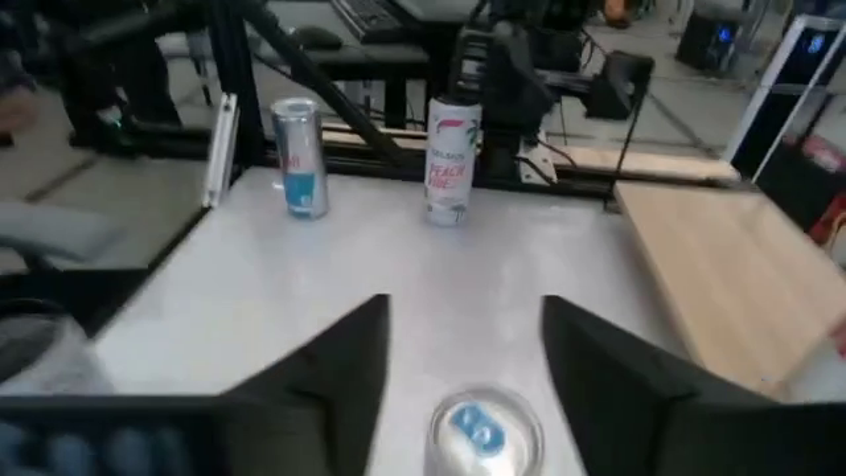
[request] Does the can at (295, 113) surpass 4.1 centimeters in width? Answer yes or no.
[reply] Yes
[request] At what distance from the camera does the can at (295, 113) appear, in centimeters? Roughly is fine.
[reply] 49 centimeters
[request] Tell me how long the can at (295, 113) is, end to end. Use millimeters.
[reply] 150 millimeters
